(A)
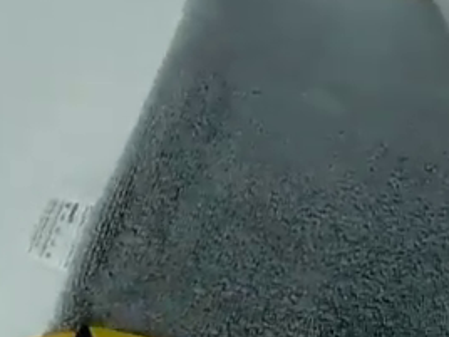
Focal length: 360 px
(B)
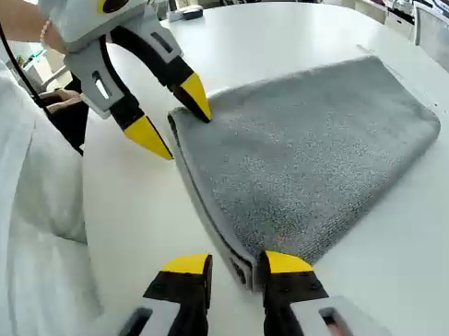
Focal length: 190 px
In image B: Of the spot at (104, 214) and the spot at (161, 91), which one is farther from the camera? spot at (161, 91)
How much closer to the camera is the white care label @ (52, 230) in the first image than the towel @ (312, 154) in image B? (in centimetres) 2.1
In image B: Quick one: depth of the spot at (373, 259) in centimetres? 11.0
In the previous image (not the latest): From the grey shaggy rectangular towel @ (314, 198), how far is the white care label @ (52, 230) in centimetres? 10.8
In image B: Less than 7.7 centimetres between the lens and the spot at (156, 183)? no
